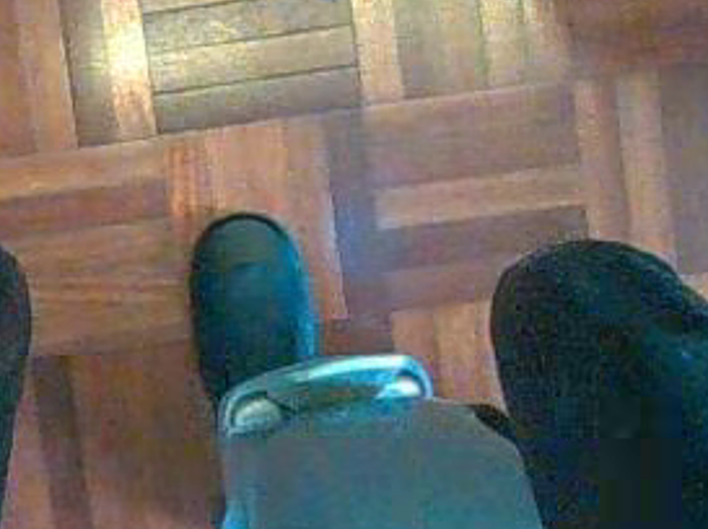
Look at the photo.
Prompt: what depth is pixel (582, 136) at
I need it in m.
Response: Depth: 0.661 m.

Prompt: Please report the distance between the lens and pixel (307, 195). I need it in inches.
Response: 25.3 in or so.

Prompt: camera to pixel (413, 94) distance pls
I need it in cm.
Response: It's 64.6 cm away.

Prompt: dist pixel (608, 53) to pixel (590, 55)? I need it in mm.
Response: Best guess: 11 mm.

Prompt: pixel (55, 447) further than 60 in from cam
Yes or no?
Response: no

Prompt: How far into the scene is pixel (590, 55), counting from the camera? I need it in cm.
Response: The camera is 65.6 cm from pixel (590, 55).

